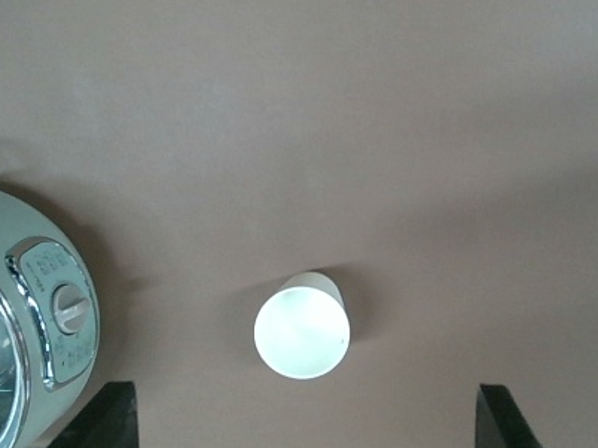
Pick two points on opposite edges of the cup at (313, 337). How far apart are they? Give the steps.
Real size ≈ 7.5 cm
Edge pixels: (273, 295), (338, 363)
Size in pixels = √((338 - 273)² + (363 - 295)²) = 94 px
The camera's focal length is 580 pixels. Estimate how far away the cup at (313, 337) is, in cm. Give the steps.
Distance from the camera = focal length · real size / size in pixels = 580 · 7.5 / 94 = 46.3 cm
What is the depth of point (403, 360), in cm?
54.7
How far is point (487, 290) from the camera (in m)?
0.535
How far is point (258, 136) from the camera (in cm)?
52.0
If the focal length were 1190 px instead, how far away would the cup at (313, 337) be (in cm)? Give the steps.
Distance from the camera = focal length · real size / size in pixels = 1190 · 7.5 / 94 = 94.9 cm
